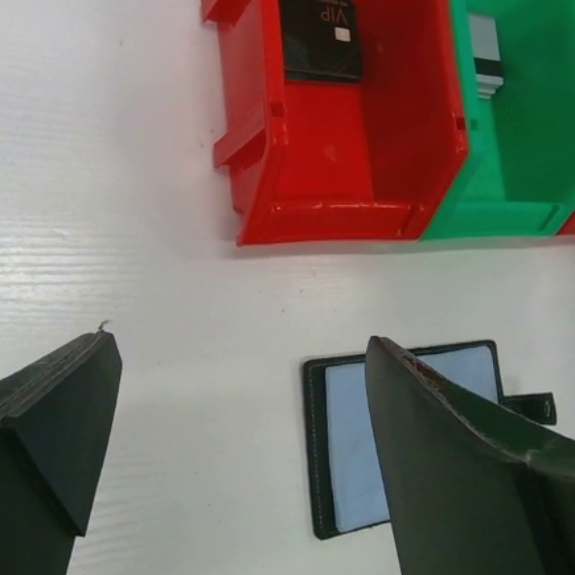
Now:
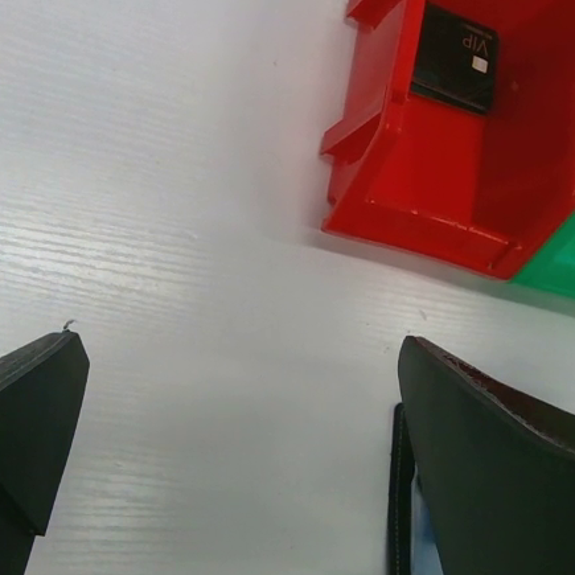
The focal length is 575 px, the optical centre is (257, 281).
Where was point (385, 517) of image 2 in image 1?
[306, 473]
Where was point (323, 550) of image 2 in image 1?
[251, 517]
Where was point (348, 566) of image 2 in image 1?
[278, 527]
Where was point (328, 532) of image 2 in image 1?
[253, 499]
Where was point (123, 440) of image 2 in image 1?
hidden
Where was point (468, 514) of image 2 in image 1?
on the gripper
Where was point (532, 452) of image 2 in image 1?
on the gripper
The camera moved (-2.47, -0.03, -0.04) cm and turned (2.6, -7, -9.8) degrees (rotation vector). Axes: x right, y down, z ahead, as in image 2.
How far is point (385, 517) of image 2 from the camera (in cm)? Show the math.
Same point in image 1: (306, 473)
Lens distortion: small
Without the rotation = (306, 473) rotated by (-2.6, 7, 9.8) degrees = (342, 517)
Shift in x = 342 - 385 = -43 px
Pixels from centre = 342 - 257 = 85 px
Depth = (focal length * move right - pixels from centre * move ahead) / shift = (575 * (-2.47) - 85 * (-0.04)) / (-43) = (-1420.25 - (-3.4)) / (-43) = -1416.85 / (-43) = 32.9 cm
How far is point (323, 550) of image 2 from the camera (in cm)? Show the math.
Same point in image 1: (251, 517)
Lens distortion: small
Without the rotation = (251, 517) rotated by (-2.6, 7, 9.8) degrees = (278, 550)
Shift in x = 278 - 323 = -45 px
Pixels from centre = 278 - 257 = 21 px
Depth = (focal length * move right - pixels from centre * move ahead) / shift = (575 * (-2.47) - 21 * (-0.04)) / (-45) = (-1420.25 - (-0.84)) / (-45) = -1419.41 / (-45) = 31.5 cm
